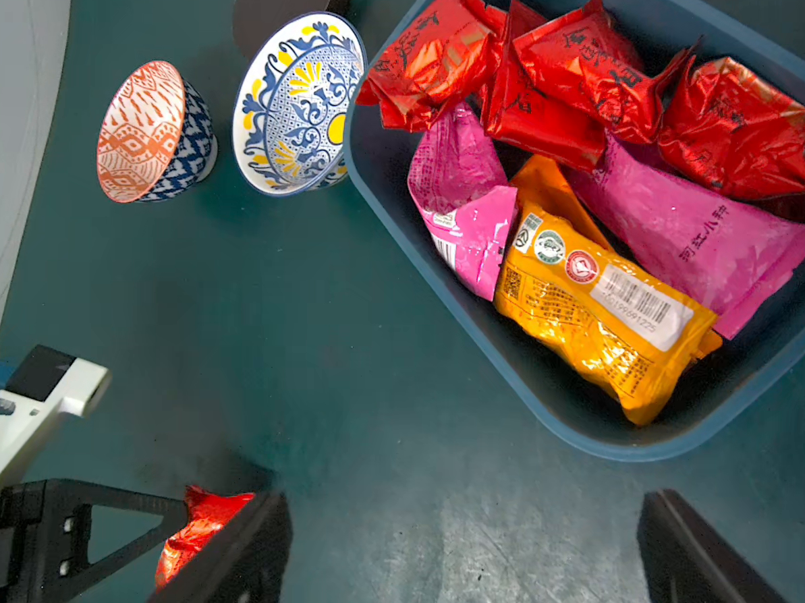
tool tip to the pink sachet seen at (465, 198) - 17.7 cm
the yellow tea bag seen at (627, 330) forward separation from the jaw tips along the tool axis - 10.0 cm
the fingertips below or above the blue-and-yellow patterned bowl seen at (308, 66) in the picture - below
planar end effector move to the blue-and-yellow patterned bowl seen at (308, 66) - left: 10.2 cm; up: 6.4 cm
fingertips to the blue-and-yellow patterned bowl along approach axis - 30.5 cm
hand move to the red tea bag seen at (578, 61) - right: 6.3 cm; up: 7.5 cm; forward: 17.1 cm
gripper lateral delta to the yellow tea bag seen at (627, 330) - right: 7.8 cm
